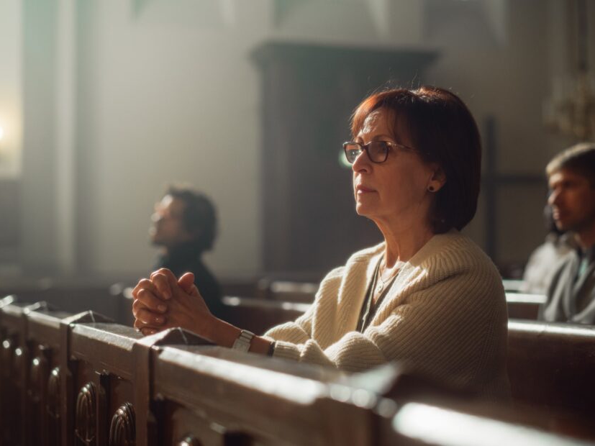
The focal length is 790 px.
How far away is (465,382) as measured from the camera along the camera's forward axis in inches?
62.4

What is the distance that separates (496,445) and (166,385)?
2.43 feet

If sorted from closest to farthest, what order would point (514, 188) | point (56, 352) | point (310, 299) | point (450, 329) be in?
1. point (450, 329)
2. point (56, 352)
3. point (310, 299)
4. point (514, 188)

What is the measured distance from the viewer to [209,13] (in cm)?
904

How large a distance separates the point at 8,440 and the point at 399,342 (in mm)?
1738

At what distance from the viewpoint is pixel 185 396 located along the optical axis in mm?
1149

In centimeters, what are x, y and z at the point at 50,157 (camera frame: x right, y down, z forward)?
(-257, -68, 824)

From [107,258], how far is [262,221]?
1.76 meters

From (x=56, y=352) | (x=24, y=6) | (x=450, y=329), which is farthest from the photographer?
(x=24, y=6)

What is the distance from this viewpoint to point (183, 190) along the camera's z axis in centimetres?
404

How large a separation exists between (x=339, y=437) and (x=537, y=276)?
4918 millimetres

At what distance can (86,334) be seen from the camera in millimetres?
1720

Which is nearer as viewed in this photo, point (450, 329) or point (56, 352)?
point (450, 329)

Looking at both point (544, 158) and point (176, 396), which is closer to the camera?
point (176, 396)

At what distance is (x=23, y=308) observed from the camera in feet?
8.31

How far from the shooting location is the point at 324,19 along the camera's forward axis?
31.2 ft

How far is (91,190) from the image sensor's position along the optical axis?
8415mm

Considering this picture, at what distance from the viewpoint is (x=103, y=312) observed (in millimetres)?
6161

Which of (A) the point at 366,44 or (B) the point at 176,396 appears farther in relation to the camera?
(A) the point at 366,44

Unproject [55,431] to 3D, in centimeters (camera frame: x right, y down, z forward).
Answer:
(-65, 56, 213)

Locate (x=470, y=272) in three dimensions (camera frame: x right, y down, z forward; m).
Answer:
(0.35, 0.10, 1.62)

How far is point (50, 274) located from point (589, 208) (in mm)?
6102

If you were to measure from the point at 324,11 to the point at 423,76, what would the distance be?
1.45 m
